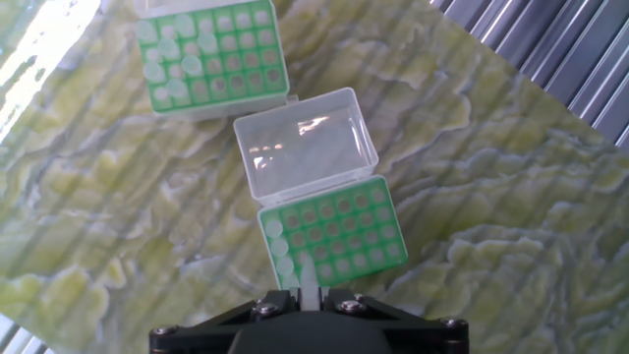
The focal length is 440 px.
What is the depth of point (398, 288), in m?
0.55
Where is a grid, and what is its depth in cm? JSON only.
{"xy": [212, 59], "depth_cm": 39.4}
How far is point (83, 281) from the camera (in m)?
0.53
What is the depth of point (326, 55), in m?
0.54
